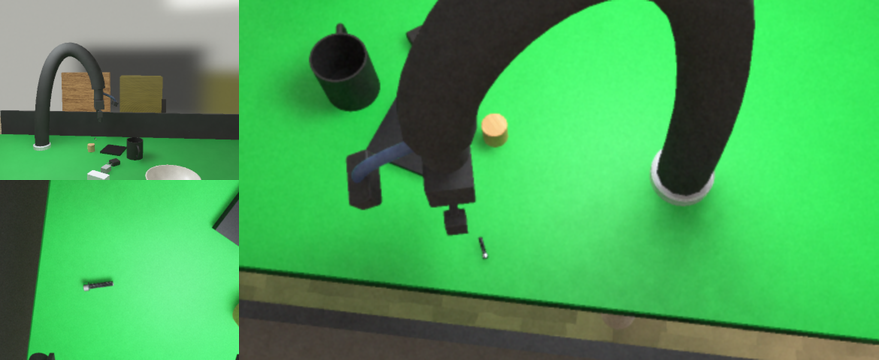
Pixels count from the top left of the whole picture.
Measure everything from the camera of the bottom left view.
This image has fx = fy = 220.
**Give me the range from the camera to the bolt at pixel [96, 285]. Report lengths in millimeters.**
224 mm.

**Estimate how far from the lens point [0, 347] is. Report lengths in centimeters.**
37.4 cm.

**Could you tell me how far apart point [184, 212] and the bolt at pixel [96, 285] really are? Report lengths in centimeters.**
11.1 cm.

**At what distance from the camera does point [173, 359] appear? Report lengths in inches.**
10.7 in.

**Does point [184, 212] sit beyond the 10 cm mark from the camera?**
Yes.

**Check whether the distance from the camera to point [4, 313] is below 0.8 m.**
Yes.

